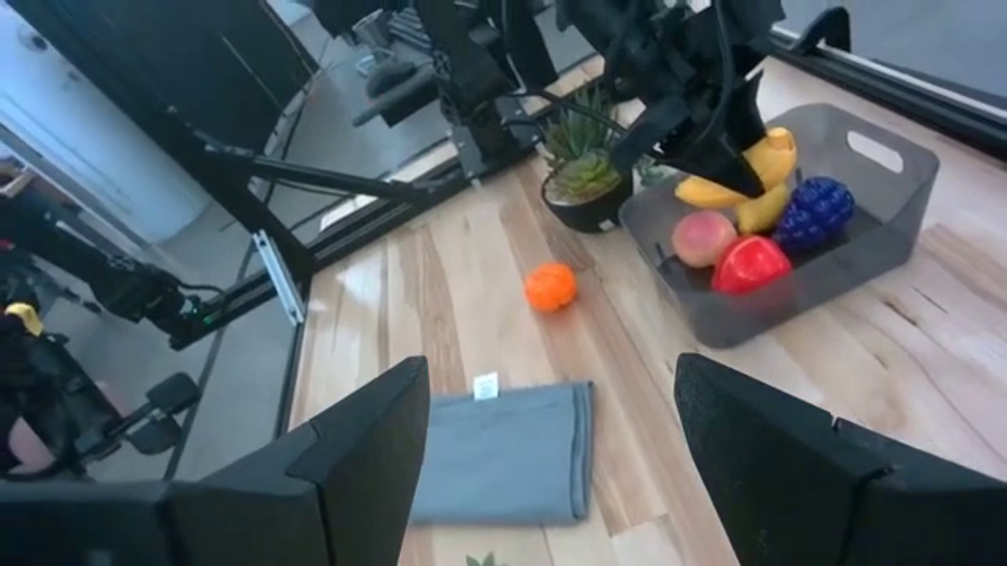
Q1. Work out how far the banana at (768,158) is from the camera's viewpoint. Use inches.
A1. Around 14.4 inches.

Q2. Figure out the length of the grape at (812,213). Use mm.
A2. That's around 61 millimetres.

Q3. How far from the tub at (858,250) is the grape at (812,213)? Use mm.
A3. About 55 millimetres.

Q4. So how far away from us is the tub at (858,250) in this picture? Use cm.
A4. Depth: 36.2 centimetres.

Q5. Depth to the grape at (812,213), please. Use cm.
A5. Maybe 40.5 centimetres.

